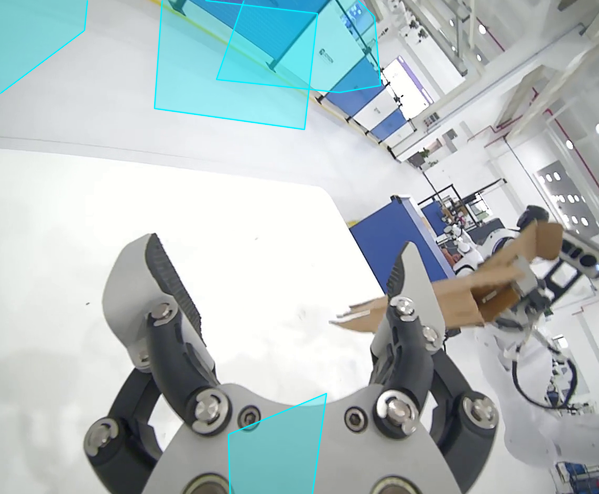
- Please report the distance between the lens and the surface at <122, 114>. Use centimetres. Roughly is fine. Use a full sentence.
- The camera sees the surface at <122, 114> at a depth of 124 cm.
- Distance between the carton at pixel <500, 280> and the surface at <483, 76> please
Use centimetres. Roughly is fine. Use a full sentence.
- distance from the carton at pixel <500, 280> to the surface at <483, 76> is roughly 701 cm
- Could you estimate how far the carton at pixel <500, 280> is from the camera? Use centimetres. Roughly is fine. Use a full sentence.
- The distance between the lens and the carton at pixel <500, 280> is 23 cm.
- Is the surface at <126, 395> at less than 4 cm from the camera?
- no
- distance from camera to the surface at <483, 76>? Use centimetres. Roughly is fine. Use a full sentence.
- Relative to the camera, the surface at <483, 76> sits at a depth of 493 cm.
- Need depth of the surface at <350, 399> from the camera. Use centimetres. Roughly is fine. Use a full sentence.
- The camera sees the surface at <350, 399> at a depth of 6 cm.
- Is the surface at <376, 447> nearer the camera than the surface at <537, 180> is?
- yes
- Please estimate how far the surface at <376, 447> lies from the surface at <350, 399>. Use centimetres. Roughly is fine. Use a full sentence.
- The segment joining the surface at <376, 447> and the surface at <350, 399> has a length of 1 cm.
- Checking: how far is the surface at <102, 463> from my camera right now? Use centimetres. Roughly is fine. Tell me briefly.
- The camera depth at the surface at <102, 463> is 6 cm.
